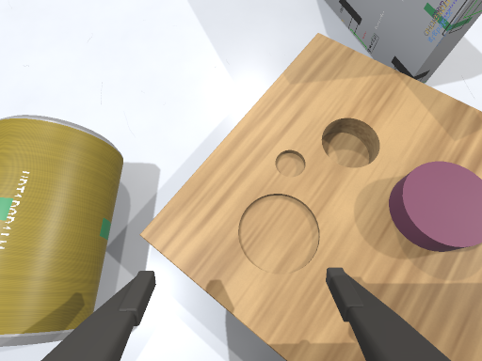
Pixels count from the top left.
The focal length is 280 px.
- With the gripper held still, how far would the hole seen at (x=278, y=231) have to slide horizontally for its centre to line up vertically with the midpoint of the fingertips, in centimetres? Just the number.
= 3.4
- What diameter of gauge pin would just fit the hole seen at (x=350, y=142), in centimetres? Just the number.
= 3.8
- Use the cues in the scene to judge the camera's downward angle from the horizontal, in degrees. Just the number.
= 68
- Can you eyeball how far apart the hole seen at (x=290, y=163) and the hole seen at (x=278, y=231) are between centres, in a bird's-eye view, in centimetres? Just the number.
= 4.6
